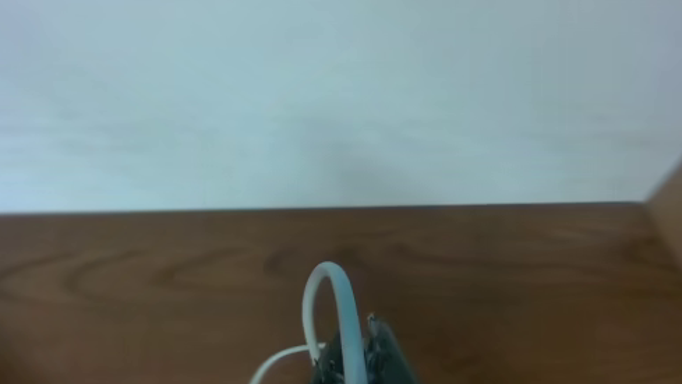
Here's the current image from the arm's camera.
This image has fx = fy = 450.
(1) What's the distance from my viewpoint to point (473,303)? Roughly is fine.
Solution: 0.56m, roughly.
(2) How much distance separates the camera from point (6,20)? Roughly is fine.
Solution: 0.41m.
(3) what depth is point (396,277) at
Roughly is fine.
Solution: It's roughly 0.57m from the lens.
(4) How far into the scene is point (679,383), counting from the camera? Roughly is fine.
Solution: About 0.50m from the camera.
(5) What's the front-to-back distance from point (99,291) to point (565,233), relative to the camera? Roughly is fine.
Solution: Roughly 0.12m.
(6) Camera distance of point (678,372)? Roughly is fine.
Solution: Its depth is about 0.51m.
